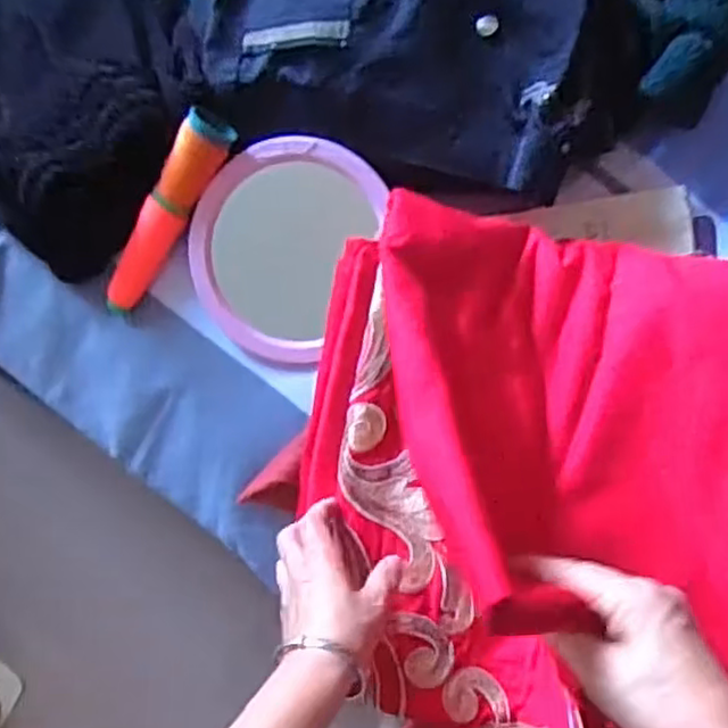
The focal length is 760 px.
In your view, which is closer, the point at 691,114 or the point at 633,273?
the point at 633,273

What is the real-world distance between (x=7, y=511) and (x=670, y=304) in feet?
4.209

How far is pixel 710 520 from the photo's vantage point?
50.7 centimetres

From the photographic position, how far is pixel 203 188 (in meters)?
0.634

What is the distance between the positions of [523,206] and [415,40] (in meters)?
0.147

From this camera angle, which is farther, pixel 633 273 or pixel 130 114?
pixel 130 114

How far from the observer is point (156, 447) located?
2.314 ft

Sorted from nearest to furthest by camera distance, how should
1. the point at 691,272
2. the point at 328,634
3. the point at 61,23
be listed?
the point at 328,634, the point at 691,272, the point at 61,23

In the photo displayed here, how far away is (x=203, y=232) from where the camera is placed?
0.647 metres

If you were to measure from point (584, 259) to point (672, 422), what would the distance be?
0.139 meters

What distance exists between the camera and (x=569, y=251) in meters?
0.585

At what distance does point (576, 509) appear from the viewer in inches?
20.98

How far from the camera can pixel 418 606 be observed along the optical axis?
1.810ft

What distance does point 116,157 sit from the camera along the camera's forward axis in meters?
0.618

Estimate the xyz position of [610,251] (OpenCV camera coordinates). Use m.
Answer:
(0.183, -0.081, 0.581)

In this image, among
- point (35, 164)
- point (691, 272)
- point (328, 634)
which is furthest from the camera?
point (35, 164)

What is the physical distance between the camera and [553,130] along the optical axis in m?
0.571

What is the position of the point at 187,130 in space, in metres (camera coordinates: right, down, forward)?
(-0.138, -0.178, 0.609)

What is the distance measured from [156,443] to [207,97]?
0.303 m

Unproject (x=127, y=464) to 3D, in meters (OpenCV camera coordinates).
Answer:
(-0.230, 0.099, 0.725)

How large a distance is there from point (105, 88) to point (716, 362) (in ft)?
1.681

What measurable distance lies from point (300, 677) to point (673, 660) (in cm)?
20.5
